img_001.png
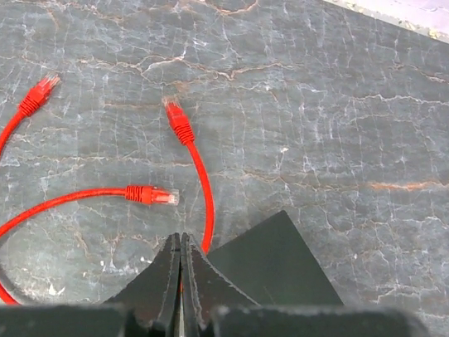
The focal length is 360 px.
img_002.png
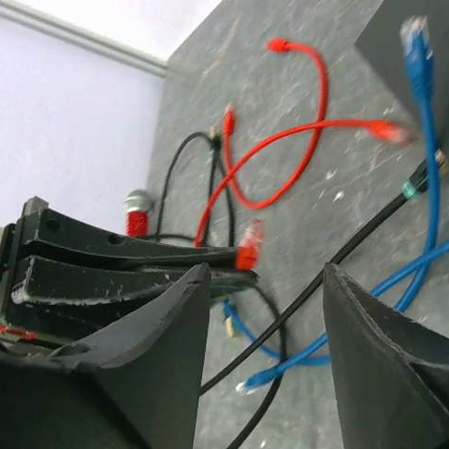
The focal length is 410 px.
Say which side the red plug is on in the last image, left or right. right
